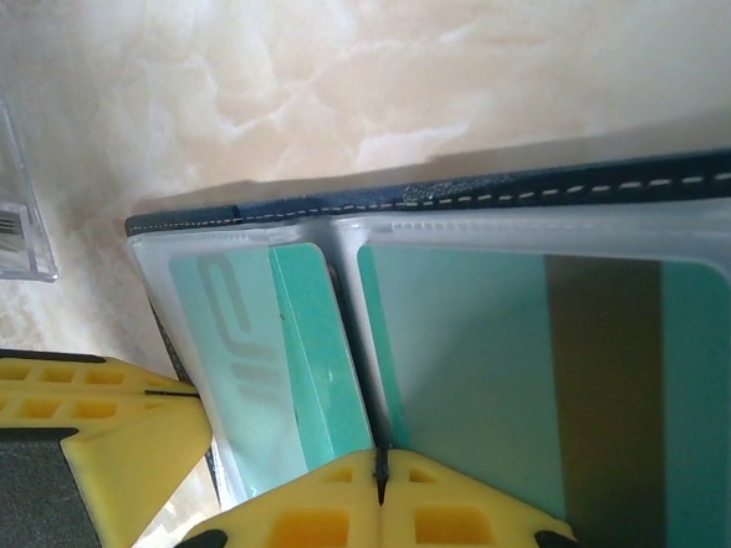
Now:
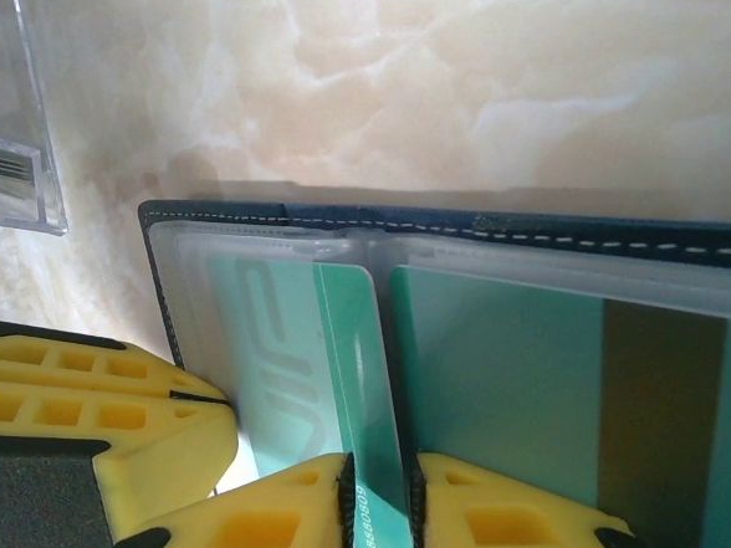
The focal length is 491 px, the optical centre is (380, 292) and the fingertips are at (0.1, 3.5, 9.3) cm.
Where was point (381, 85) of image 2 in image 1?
[283, 128]
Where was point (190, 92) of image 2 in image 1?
[141, 145]
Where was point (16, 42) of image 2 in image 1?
out of view
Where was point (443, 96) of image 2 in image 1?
[331, 134]
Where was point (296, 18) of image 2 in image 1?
[213, 76]
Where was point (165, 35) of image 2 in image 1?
[115, 96]
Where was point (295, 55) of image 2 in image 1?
[216, 107]
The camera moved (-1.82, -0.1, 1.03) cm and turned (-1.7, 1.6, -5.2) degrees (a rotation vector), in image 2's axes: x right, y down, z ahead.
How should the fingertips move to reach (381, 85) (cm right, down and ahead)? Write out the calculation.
In image 1: (283, 128)
Lens distortion: small
With the camera's turn undone = (283, 128) rotated by (1.7, -1.6, 5.2) degrees = (284, 102)
Shift in x = 284 − 381 = -97 px
Pixels from centre = 284 − 380 = -96 px
Depth = (focal length × move right − pixels from centre × move ahead) ÷ shift = (491 × (-1.82) − (-96) × 1.03) ÷ (-97) = (-893.62 − (-98.88)) ÷ (-97) = -794.74 ÷ (-97) = 8.2 cm
Right of the camera = (x − centre x) × depth ÷ focal length = (381 − 380) × 8.2 ÷ 491 = 0.0 cm
Down from the camera = (y − centre y) × depth ÷ focal length = (85 − 292) × 8.2 ÷ 491 = -3.5 cm
From the fingertips = (right, down, depth) − fingertips = (0.0, -3.5, 8.2) − (0.1, 3.5, 9.3) = (-0.1, -7.0, -1.1) cm
Between the fingers? no
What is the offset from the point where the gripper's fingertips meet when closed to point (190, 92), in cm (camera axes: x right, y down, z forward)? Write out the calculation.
In image 1: (141, 145)
Lens distortion: small
With the camera's turn undone = (141, 145) rotated by (1.7, -1.6, 5.2) degrees = (137, 105)
Shift in x = 137 − 190 = -53 px
Pixels from centre = 137 − 380 = -243 px
Depth = (focal length × move right − pixels from centre × move ahead) ÷ shift = (491 × (-1.82) − (-243) × 1.03) ÷ (-53) = (-893.62 − (-250.29)) ÷ (-53) = -643.33 ÷ (-53) = 12.1 cm
Right of the camera = (x − centre x) × depth ÷ focal length = (190 − 380) × 12.1 ÷ 491 = -4.7 cm
Down from the camera = (y − centre y) × depth ÷ focal length = (92 − 292) × 12.1 ÷ 491 = -4.9 cm
From the fingertips = (right, down, depth) − fingertips = (-4.7, -4.9, 12.1) − (0.1, 3.5, 9.3) = (-4.8, -8.4, 2.8) cm
Between the fingers? no
